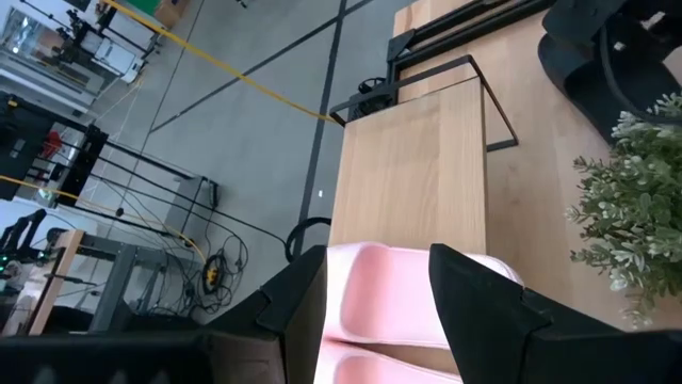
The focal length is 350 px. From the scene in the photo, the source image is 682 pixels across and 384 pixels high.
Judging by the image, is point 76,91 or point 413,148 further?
point 76,91

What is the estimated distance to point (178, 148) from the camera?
147.59 inches

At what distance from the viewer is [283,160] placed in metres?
2.393

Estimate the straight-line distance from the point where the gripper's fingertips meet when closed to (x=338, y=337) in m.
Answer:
0.235

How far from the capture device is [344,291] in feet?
1.018

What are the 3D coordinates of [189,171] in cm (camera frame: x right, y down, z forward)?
(-149.9, -23.5, 333.4)

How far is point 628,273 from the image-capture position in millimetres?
228

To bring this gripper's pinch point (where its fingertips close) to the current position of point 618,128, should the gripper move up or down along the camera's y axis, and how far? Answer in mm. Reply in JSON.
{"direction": "up", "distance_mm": 71}

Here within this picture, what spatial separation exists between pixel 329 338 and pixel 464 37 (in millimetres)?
555

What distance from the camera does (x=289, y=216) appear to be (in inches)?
83.51

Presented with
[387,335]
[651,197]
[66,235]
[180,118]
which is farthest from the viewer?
[180,118]

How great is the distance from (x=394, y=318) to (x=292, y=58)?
9.541 feet

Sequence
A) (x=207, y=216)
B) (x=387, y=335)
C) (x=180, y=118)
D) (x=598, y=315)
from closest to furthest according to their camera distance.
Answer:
1. (x=387, y=335)
2. (x=598, y=315)
3. (x=207, y=216)
4. (x=180, y=118)

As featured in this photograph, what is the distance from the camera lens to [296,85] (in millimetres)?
2677

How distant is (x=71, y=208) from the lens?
7.761ft

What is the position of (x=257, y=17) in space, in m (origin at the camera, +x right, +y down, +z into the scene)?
(-0.942, -1.935, 3.736)

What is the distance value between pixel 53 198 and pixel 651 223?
2.775 metres

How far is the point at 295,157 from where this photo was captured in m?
2.309

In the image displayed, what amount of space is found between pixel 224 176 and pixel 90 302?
1.265 metres

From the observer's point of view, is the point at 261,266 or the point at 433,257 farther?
the point at 261,266

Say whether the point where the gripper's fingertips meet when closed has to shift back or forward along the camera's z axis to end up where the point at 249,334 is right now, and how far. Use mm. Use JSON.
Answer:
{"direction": "back", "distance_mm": 53}

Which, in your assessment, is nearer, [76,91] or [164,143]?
[164,143]

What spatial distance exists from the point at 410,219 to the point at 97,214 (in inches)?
104.87

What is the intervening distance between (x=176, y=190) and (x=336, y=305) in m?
3.115

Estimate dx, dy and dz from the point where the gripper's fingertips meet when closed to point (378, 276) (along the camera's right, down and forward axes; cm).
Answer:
(2.3, 5.8, 21.9)

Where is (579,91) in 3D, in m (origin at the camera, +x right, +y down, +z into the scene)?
(0.295, -0.131, 0.429)

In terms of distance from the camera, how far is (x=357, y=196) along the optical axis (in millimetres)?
443
